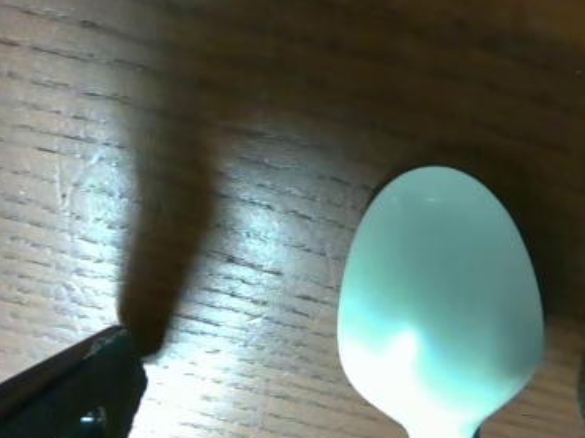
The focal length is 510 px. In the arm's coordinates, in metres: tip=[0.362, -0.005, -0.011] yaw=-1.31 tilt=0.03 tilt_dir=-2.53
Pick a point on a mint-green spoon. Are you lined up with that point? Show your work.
Mint-green spoon: at (440, 319)
Spot straight below the gripper: (352, 376)
Gap right in the picture ≈ 0.014 m
Gap up in the picture ≈ 0.020 m
Picture right, in the arm's axes = (cos(yaw), sin(yaw)) = (cos(-1.31), sin(-1.31)) = (0.258, -0.966)
Picture up, in the arm's axes = (-sin(yaw), cos(yaw)) = (0.966, 0.258)
Move = gap right × picture right + gap up × picture up = 0.014 × (0.258, -0.966) + 0.020 × (0.966, 0.258) = (0.023, -0.008) m
New position = tip + move = (0.362, -0.005) + (0.023, -0.008) = (0.385, -0.013) m
Length of the move = √(0.023² + (-0.008)²) = 0.024 m
Lined up (within 0.02 m)? 0.024 ≥ 0.02, so no
